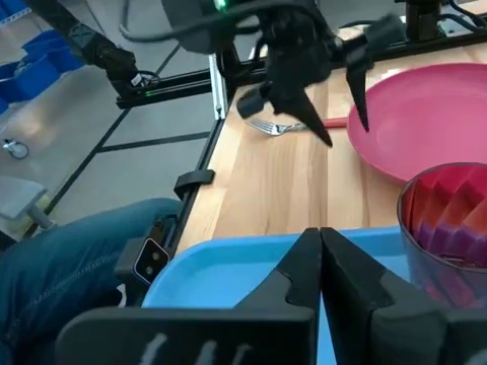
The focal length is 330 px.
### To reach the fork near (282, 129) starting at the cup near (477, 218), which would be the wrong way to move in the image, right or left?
right

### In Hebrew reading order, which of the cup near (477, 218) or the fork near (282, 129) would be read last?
the fork

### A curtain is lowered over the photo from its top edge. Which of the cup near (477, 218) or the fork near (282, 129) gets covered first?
the fork

